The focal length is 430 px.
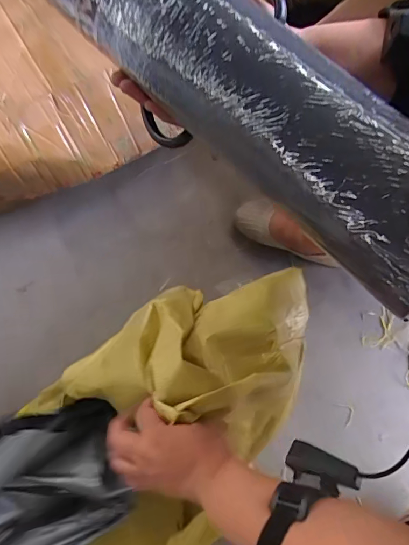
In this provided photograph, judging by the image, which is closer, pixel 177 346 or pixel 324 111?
pixel 324 111

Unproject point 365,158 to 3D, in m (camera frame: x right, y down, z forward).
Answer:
(0.092, -0.064, 0.241)

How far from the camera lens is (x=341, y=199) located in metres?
0.249

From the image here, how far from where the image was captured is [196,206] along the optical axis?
0.863m

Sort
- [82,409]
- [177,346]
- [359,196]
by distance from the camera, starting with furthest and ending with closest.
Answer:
[82,409] > [177,346] > [359,196]

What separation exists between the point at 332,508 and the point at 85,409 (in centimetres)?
36.7

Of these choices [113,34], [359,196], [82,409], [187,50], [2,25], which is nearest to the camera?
[359,196]

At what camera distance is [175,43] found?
30.8cm

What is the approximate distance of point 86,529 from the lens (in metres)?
0.508

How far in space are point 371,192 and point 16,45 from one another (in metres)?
0.746

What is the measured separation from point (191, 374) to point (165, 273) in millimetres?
463

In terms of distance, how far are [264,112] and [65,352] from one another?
0.749 m

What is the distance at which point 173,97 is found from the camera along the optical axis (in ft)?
1.145

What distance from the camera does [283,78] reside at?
0.875 feet

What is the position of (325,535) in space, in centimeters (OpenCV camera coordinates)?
(9.9, 21.3, 33.5)

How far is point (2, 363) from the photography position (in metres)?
0.878

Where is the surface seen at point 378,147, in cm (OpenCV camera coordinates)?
(10.0, -7.0, 24.0)

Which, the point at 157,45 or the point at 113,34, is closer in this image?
the point at 157,45

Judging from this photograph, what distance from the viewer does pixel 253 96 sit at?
274 millimetres

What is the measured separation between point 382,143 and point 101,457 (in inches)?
18.04

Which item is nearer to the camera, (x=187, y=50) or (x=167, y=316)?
(x=187, y=50)

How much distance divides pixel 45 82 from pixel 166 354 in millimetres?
540

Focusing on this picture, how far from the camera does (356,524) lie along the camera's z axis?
33.9cm
